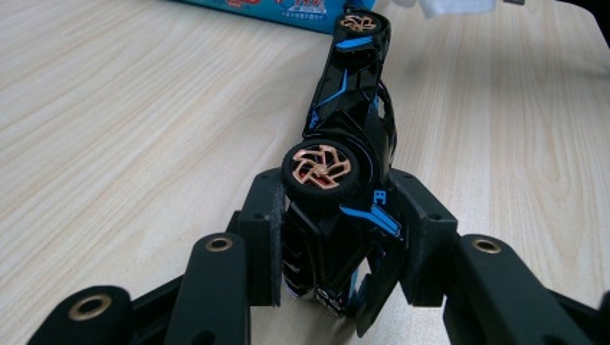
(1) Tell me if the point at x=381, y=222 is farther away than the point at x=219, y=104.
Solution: Nope.
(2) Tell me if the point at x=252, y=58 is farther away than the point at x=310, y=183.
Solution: Yep.
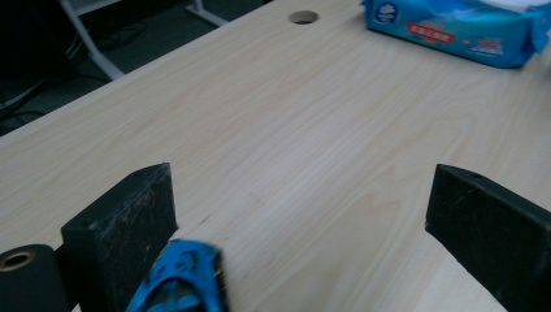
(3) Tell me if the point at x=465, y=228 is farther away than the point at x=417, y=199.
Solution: Nope.
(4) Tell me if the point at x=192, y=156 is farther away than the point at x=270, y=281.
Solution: Yep.
